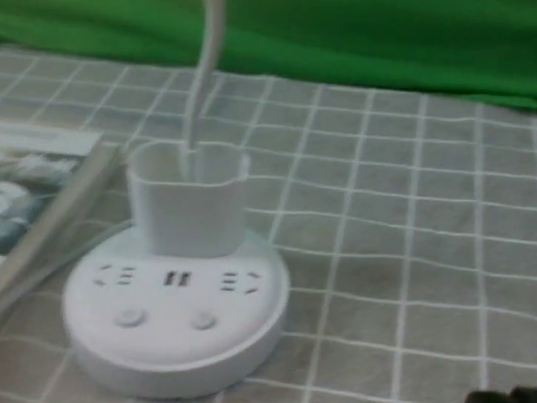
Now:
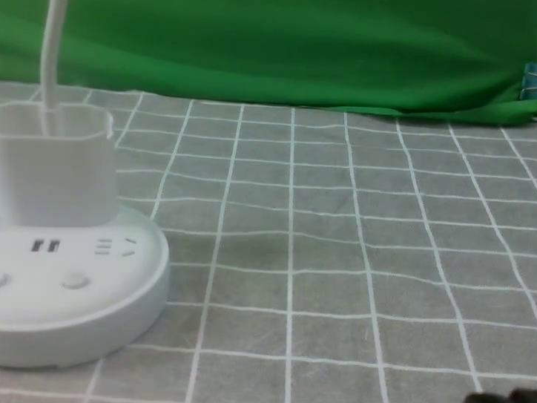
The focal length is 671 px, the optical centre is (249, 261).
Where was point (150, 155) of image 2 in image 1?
[274, 157]
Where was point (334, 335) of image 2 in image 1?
[441, 381]
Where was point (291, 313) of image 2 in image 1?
[400, 351]
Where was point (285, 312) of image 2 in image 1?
[395, 349]
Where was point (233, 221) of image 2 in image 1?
[350, 240]
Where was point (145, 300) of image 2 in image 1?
[263, 339]
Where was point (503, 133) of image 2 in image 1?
out of view
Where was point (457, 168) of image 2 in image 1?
out of view
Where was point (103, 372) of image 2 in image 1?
out of view
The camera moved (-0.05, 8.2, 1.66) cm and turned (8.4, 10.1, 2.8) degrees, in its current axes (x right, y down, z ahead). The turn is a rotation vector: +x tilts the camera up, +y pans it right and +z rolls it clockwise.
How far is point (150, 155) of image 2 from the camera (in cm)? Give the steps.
Match in image 1: (274, 157)
Lens distortion: small
Corrected for the turn = (274, 157) rotated by (-8.4, -10.1, -2.8) degrees = (153, 258)
Disparity in y = 258 - 155 = 103 px
Pixels from centre = 258 - 261 = -3 px
Depth = (focal length * move down - pixels from centre * move ahead) / disparity = (671 * 8.2 - (-3) * 1.66) / 103 = (5502.2 - (-4.98)) / 103 = 5507.18 / 103 = 53.5 cm
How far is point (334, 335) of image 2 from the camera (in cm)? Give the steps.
Match in image 1: (441, 381)
Lens distortion: small
Corrected for the turn = (441, 381) rotated by (-8.4, -10.1, -2.8) degrees = (330, 473)
Disparity in y = 473 - 335 = 138 px
Pixels from centre = 473 - 261 = 212 px
Depth = (focal length * move down - pixels from centre * move ahead) / disparity = (671 * 8.2 - 212 * 1.66) / 138 = (5502.2 - 351.92) / 138 = 5150.28 / 138 = 37.3 cm
